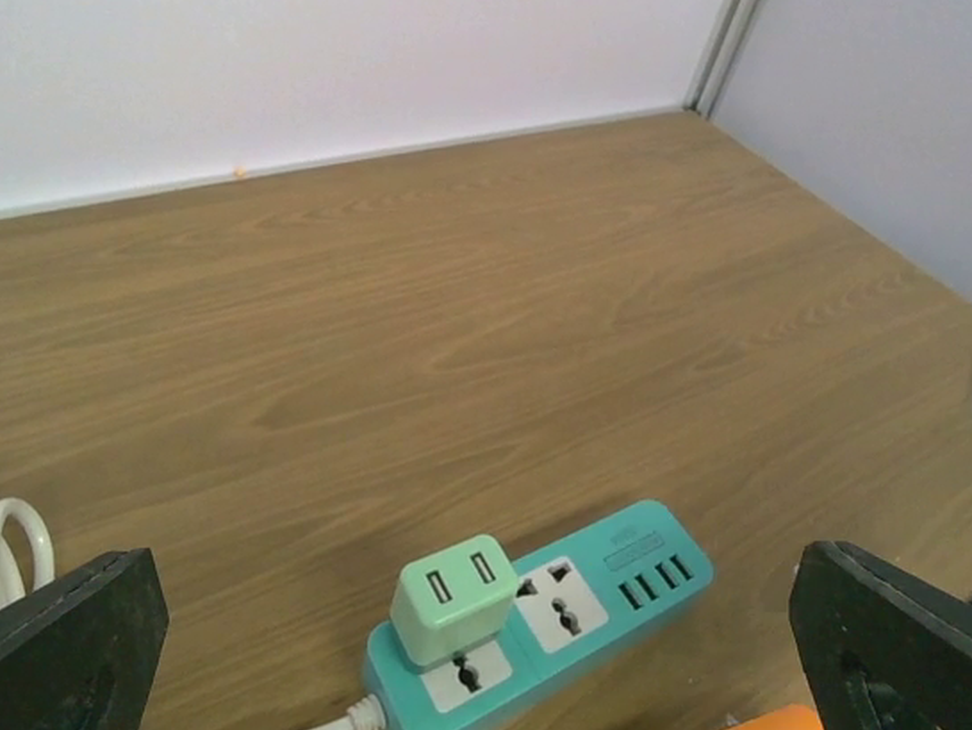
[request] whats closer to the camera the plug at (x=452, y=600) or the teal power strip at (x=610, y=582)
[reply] The plug, it seems.
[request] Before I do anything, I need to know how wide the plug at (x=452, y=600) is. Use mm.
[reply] The plug at (x=452, y=600): about 49 millimetres.
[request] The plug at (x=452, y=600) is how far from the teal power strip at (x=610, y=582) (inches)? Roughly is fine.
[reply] I get 4 inches.
